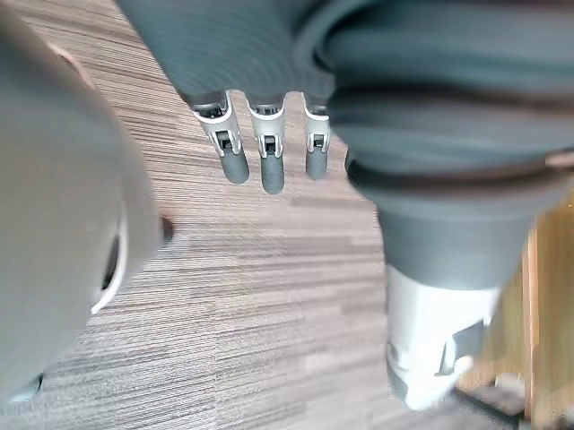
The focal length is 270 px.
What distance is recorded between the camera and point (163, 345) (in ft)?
1.624

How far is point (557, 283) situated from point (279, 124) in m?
0.689

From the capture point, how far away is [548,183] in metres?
0.044

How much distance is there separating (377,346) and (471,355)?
725 mm

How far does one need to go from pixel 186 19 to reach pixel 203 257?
0.503 meters

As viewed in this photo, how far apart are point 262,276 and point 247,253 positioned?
0.197ft

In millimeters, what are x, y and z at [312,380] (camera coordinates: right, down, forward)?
(42, 366, 627)

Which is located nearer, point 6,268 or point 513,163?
point 513,163

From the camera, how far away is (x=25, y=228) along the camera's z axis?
0.104 m

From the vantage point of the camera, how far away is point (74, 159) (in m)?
0.128

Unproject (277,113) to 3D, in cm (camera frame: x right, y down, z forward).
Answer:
(-0.8, -5.3, 13.2)

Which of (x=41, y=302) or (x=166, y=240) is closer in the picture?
(x=41, y=302)

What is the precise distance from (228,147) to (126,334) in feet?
1.545

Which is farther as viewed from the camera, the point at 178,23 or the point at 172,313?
the point at 172,313

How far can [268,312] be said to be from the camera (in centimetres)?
58.4

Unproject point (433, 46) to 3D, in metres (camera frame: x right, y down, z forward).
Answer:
(0.021, -0.026, 0.040)

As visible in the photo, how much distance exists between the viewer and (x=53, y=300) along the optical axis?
5.08 inches

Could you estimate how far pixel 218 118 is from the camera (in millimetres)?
124

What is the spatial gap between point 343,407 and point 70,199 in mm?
743

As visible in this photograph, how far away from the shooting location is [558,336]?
53.8 cm

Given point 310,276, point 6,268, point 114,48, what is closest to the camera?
point 6,268

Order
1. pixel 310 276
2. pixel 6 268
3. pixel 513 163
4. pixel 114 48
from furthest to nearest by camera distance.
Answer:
1. pixel 310 276
2. pixel 114 48
3. pixel 6 268
4. pixel 513 163

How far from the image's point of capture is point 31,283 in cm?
11.2
